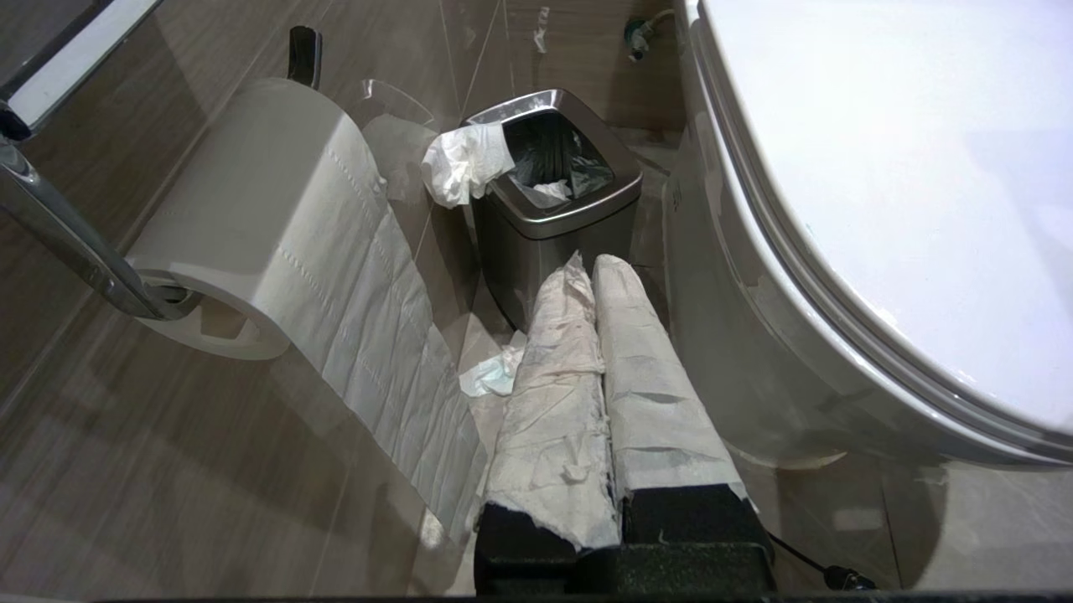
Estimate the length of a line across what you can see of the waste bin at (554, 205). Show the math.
Actual size ≈ 23.3 cm
Opposite edges: (475, 224), (640, 186)
Apparent size = √((640 - 475)² + (224 - 186)²) = 169 px
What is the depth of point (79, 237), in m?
0.144
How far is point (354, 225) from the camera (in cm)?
25.2
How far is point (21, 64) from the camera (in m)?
0.096
